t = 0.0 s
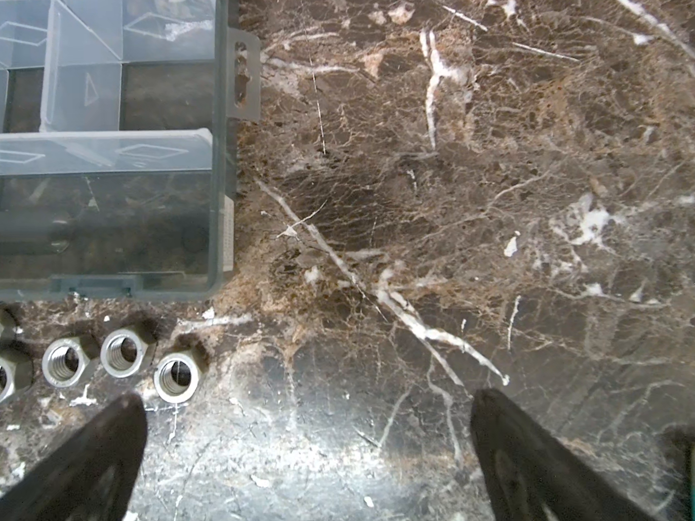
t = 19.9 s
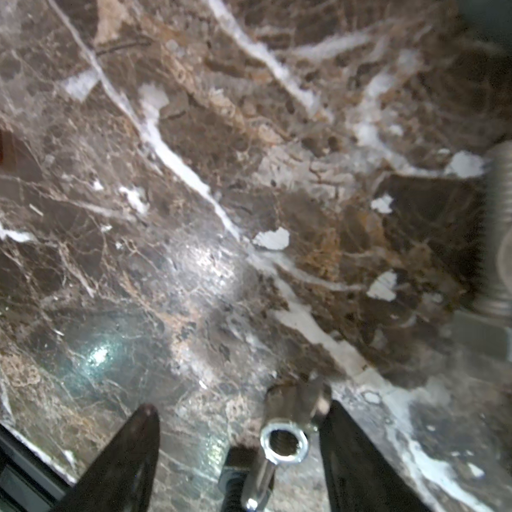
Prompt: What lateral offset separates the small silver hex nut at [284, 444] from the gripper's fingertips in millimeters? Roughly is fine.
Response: right 17

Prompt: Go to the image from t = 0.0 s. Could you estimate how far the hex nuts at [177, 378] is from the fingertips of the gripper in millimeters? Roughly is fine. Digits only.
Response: 123

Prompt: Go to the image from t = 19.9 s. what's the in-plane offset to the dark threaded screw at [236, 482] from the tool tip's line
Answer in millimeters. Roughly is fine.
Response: left 1 and down 44

